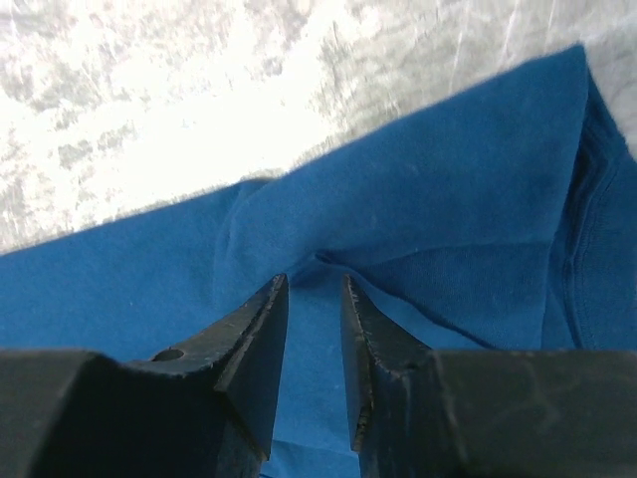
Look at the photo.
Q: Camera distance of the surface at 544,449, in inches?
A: 1.1in
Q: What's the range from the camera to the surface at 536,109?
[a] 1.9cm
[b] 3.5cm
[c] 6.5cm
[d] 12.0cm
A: [d]
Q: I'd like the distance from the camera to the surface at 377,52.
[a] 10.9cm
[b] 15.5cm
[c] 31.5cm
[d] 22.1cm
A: [b]
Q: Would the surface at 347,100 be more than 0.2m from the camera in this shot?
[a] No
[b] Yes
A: [a]
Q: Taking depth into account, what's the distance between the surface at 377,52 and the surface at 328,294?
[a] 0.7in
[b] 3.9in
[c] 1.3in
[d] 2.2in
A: [b]
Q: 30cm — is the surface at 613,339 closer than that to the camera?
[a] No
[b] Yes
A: [b]
